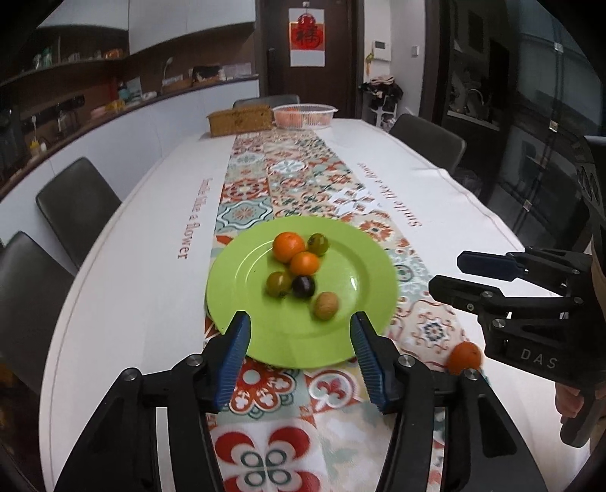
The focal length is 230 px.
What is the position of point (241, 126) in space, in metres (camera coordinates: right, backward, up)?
(-0.232, -0.797, 0.516)

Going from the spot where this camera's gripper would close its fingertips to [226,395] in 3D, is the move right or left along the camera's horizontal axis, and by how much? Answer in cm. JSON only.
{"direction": "left", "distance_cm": 2.8}

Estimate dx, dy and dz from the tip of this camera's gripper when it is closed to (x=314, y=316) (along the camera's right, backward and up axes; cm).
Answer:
(1.5, -11.0, -2.8)

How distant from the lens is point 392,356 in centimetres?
8.4

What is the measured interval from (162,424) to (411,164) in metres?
0.74

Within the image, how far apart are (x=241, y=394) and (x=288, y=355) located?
6.0 centimetres

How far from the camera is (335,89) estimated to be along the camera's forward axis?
6.139ft

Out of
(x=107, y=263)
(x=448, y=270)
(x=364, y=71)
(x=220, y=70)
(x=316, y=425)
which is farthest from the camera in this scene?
(x=364, y=71)

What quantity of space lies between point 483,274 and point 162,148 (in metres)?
2.11

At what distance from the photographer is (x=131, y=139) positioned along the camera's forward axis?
1080mm

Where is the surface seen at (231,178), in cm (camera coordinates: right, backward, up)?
(-15.7, -49.6, 17.9)

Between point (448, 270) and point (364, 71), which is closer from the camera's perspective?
point (448, 270)

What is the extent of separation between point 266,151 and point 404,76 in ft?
6.00

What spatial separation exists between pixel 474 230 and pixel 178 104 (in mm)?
1978

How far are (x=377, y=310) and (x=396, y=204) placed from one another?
0.847 feet

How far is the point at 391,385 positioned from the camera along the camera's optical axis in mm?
69

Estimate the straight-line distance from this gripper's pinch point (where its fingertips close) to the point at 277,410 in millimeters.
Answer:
112

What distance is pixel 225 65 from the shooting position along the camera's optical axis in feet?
4.51

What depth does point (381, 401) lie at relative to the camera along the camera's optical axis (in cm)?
6.7

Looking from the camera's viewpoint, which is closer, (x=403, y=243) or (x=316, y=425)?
(x=316, y=425)

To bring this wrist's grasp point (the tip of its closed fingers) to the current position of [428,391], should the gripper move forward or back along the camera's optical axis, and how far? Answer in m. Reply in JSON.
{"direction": "back", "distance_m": 0.070}

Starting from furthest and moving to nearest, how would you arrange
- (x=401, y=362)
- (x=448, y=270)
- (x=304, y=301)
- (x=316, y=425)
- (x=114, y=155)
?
(x=114, y=155) > (x=448, y=270) > (x=304, y=301) > (x=316, y=425) > (x=401, y=362)

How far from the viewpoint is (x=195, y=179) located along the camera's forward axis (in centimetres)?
51.2

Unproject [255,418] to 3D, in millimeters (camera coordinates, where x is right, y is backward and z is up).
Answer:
(-40, -168, -143)

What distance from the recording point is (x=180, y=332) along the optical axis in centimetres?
22.9

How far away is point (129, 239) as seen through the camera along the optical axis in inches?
13.97

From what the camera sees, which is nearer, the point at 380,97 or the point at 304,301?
the point at 304,301
